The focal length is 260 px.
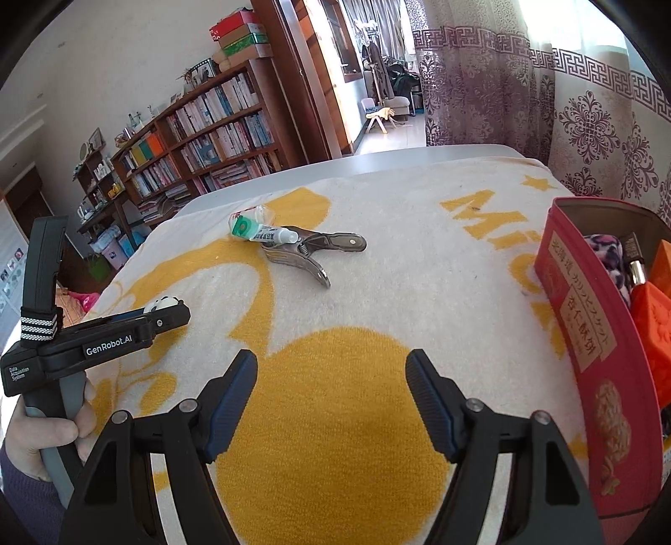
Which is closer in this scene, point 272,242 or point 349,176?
point 272,242

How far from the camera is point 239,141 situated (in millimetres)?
1262

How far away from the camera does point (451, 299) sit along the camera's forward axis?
165 mm

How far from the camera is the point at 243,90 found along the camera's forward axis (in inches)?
39.85

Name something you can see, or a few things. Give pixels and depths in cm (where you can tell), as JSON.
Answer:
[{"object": "red box", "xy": [587, 318]}, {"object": "yellow-and-white towel", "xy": [377, 293], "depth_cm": 18.9}, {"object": "panda", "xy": [166, 302], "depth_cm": 19.4}]

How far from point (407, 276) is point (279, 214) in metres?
0.21

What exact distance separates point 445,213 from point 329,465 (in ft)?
0.80

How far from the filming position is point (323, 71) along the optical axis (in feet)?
5.75

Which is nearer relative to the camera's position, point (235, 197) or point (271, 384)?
point (271, 384)

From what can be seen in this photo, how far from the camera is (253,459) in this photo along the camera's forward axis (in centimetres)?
11.9

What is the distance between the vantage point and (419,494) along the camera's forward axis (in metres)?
0.09

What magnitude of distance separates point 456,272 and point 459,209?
9.8 cm

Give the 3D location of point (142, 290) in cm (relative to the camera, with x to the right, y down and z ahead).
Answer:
(-27.5, 0.6, 30.5)

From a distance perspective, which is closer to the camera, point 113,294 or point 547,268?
point 547,268

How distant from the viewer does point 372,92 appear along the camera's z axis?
2.93 meters

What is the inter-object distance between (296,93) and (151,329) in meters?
1.47

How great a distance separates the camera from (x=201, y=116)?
1.15 meters

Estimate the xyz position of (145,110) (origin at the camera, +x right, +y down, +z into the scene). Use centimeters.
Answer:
(-140.0, -133.6, 121.1)
